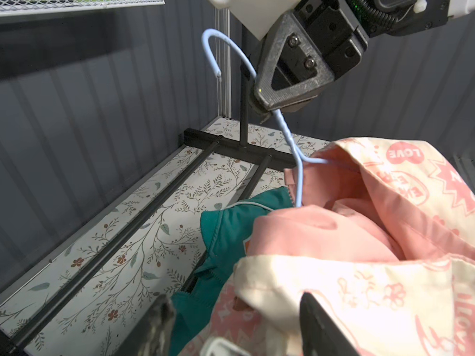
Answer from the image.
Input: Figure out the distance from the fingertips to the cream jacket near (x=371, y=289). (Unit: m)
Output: Distance is 0.084m.
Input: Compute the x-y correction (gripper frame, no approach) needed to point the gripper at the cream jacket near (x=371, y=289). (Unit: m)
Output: Move the gripper 0.076m right and 0.025m down.
